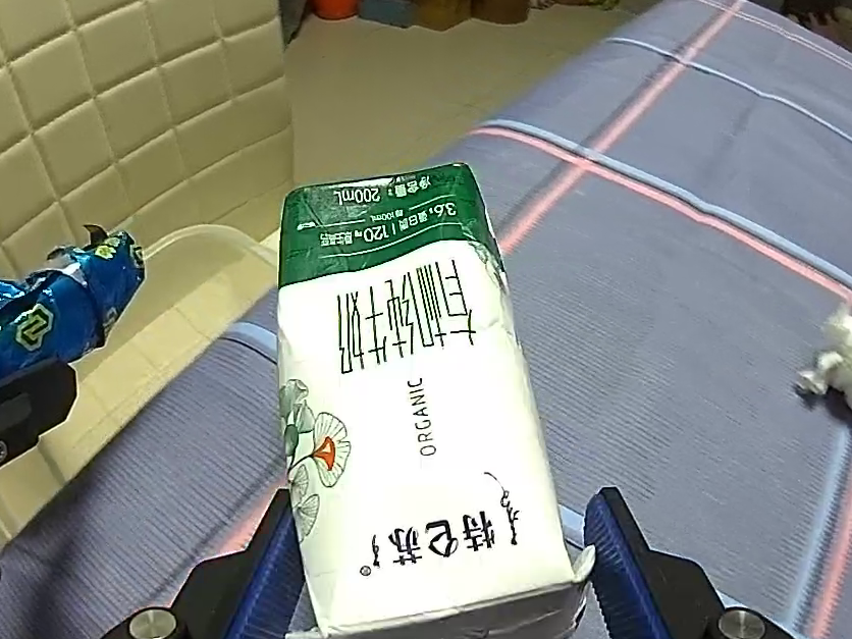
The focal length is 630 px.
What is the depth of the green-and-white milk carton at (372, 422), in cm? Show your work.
Physical span ≈ 4.6 cm
Edge pixels: (281, 427), (537, 414)
Span in pixels = sqrt((537 - 281)^2 + (427 - 414)^2) = 256 px
Depth = focal length * physical span / span in pixels = 630 * 4.6 / 256 = 11.3 cm
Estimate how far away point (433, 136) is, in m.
1.621
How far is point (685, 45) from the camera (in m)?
0.389
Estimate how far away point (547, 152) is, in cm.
28.7
